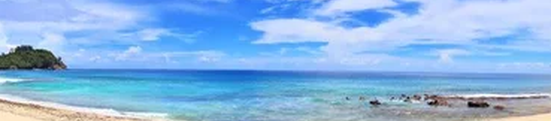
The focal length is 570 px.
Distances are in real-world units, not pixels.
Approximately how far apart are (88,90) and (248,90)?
49.3 ft

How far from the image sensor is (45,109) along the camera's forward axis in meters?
26.6

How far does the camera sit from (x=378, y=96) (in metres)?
46.7

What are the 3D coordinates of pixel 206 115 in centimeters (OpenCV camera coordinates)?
(-322, 259, 2679)

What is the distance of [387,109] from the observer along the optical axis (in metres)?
31.2

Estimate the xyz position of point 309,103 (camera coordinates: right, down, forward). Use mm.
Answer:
(2172, 2734, 35936)

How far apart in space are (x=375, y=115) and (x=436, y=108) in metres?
6.70

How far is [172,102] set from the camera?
3655 cm

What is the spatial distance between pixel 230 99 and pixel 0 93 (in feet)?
56.8

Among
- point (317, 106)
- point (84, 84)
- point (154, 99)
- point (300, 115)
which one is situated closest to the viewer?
point (300, 115)

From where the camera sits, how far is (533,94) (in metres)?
49.4

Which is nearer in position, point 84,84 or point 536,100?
point 536,100

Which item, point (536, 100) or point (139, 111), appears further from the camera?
point (536, 100)

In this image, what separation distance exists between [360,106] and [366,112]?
14.1ft

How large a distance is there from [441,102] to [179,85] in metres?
38.7

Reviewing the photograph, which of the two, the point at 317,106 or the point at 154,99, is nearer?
the point at 317,106

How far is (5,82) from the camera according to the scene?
218 feet

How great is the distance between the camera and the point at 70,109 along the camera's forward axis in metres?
28.4

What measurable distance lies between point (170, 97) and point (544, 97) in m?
28.7

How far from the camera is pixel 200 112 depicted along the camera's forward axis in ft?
93.3

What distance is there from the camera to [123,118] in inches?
936

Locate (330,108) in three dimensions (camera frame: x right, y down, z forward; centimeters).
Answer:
(311, 269, 3201)

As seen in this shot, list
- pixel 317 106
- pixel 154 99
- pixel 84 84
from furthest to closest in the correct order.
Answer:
pixel 84 84 > pixel 154 99 > pixel 317 106
